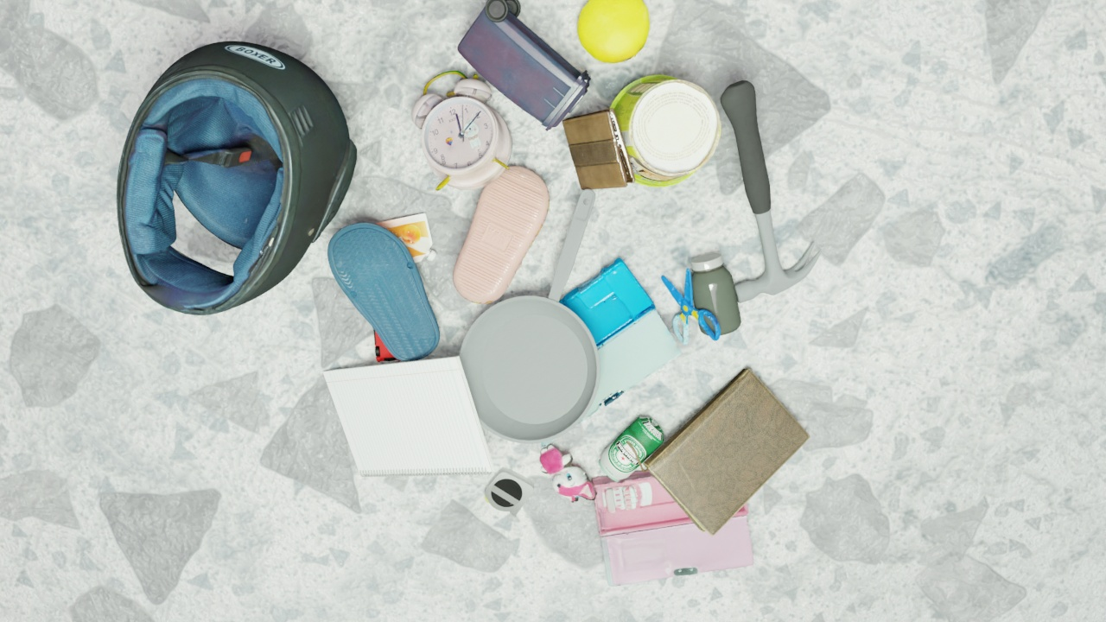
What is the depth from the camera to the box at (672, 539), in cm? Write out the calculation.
Opposite edges: (597, 526), (749, 526)
True size across the line of sight ≈ 23.3 cm
Size in pixels = 749 - 597 = 152 px
Focal length ≈ 790 px
Distance from the camera = focal length × true size / size in pixels = 790 × 23.3 / 152 = 121.1 cm
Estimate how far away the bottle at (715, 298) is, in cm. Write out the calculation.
Opposite edges: (706, 253), (722, 335)
True size across the line of sight ≈ 11.7 cm
Size in pixels = √((722 - 706)² + (335 - 253)²) = 84 px
Distance from the camera = focal length × true size / size in pixels = 790 × 11.7 / 84 = 110.0 cm
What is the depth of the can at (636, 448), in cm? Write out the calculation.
Opposite edges: (605, 475), (657, 423)
True size across the line of sight ≈ 10.9 cm
Size in pixels = √((657 - 605)² + (475 - 423)²) = 74 px
Distance from the camera = focal length × true size / size in pixels = 790 × 10.9 / 74 = 116.4 cm
